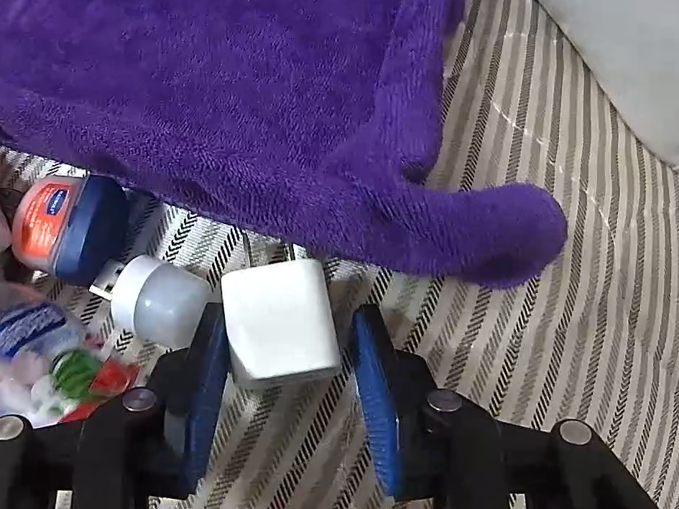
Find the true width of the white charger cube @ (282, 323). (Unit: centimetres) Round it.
3 cm
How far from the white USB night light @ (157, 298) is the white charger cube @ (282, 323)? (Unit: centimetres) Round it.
3 cm
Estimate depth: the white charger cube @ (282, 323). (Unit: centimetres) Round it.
10 cm
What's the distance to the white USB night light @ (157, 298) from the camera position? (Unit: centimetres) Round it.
11 cm
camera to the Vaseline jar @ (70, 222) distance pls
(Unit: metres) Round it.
0.12 m
